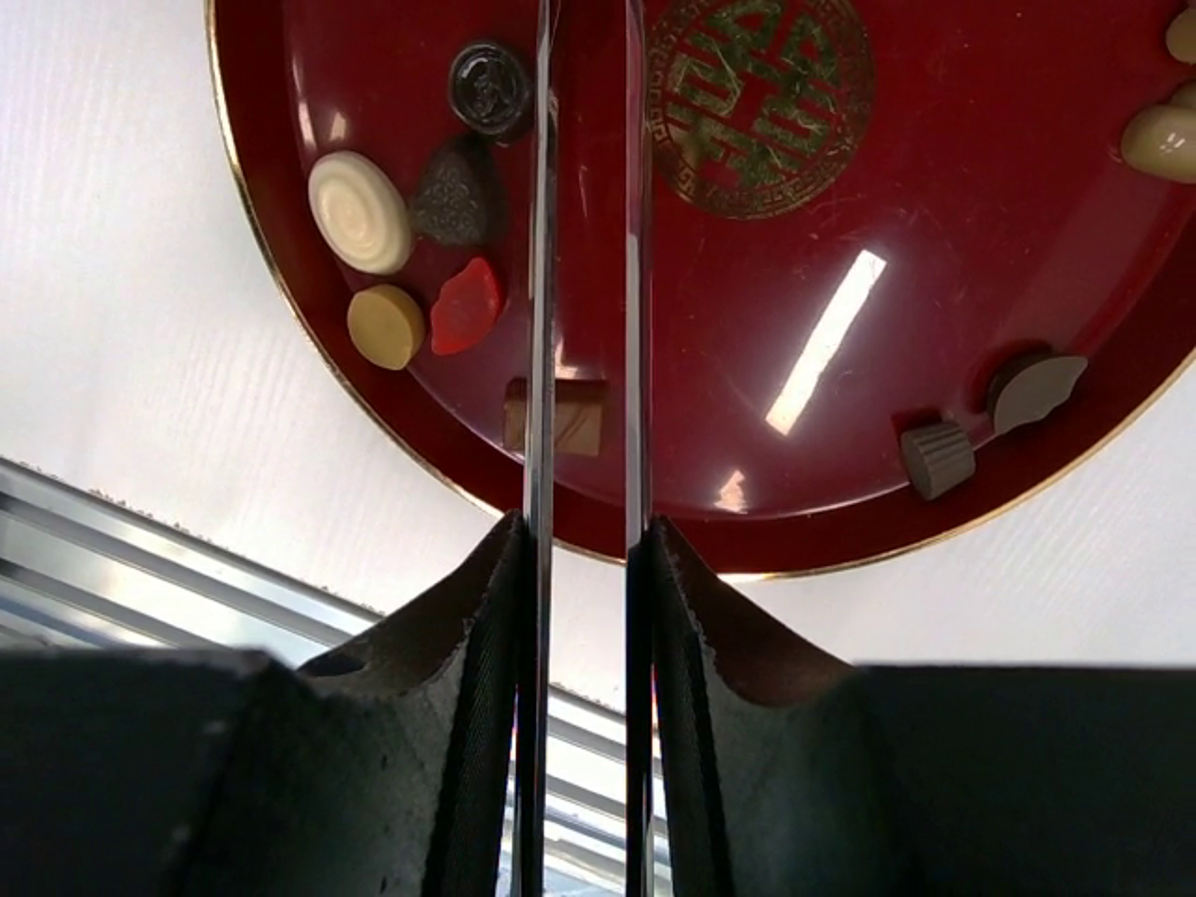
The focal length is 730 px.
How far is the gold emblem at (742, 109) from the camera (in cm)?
21.9
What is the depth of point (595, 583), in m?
0.282
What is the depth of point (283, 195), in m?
0.219
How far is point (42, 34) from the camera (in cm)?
22.2
